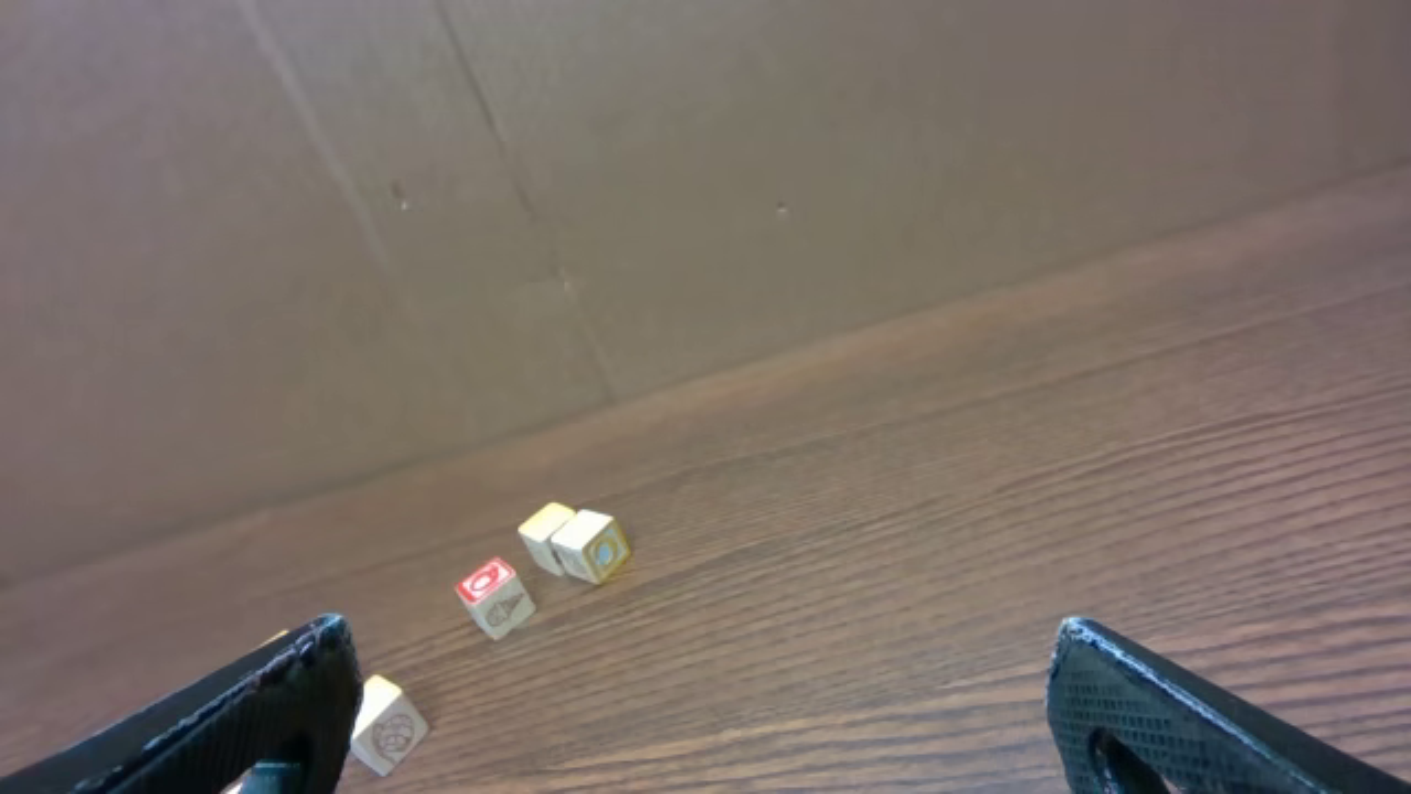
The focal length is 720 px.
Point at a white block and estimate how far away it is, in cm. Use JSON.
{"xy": [492, 592], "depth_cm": 40.7}
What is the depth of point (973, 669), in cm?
29.0
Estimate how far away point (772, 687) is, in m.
0.318
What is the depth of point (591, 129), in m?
0.562
